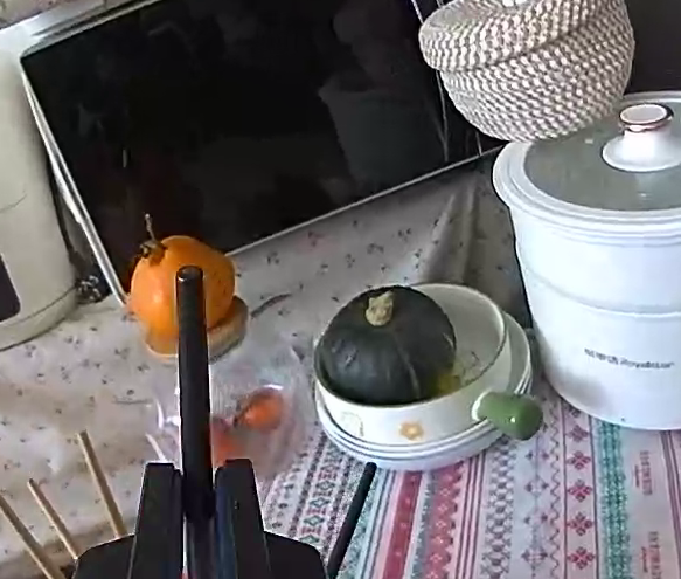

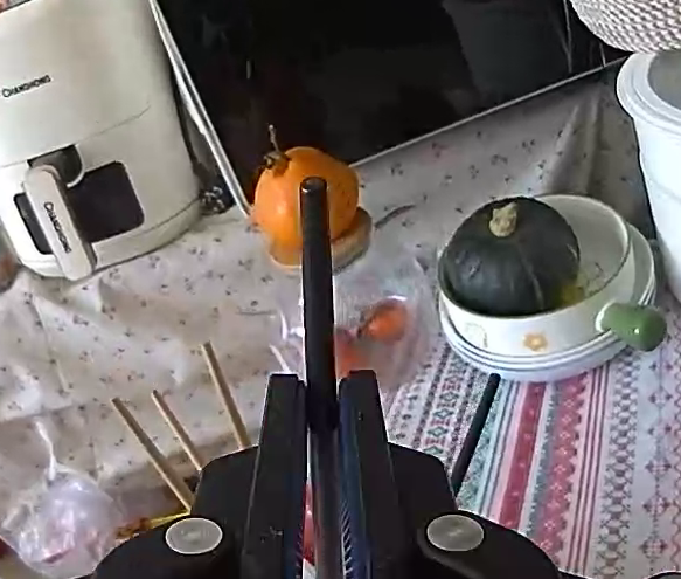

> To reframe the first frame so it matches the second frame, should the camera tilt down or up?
Down.
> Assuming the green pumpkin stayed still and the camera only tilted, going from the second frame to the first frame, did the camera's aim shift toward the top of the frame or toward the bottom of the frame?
Toward the top of the frame.
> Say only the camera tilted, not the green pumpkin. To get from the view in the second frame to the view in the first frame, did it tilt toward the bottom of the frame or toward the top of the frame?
Toward the top of the frame.
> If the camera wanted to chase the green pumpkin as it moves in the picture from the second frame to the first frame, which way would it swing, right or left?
Left.
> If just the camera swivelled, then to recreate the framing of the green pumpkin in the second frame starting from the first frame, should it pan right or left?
Left.
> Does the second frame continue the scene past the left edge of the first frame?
Yes.
